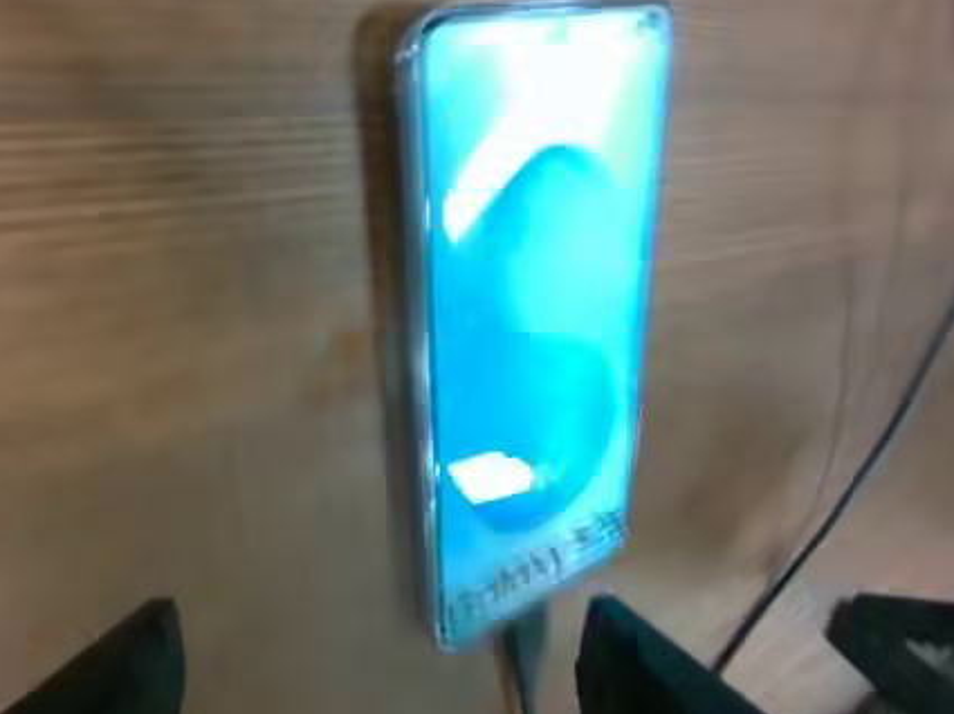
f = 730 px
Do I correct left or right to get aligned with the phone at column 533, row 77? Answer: right
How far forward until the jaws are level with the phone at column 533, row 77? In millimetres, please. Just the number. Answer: 74
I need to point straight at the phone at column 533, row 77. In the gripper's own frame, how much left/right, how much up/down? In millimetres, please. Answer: right by 28 and up by 63
